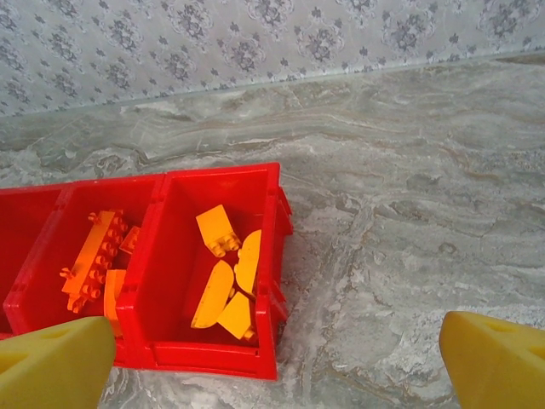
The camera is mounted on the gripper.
Relative to the end effector, the red tray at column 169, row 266 falls on the left.
The photo places the red tray at a depth of 12.4 in.
